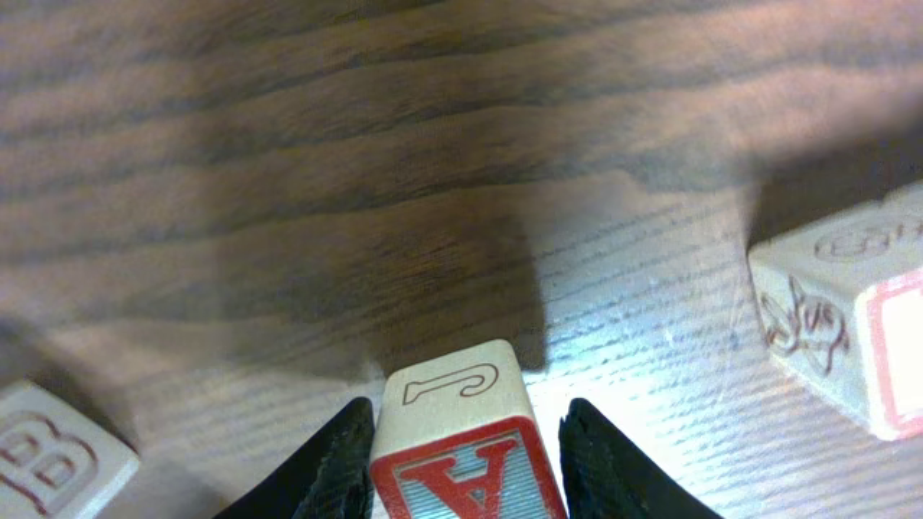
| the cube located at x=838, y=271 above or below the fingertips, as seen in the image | above |
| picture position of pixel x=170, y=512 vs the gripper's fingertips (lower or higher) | lower |
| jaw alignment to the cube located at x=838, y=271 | 7 cm right and 3 cm up |
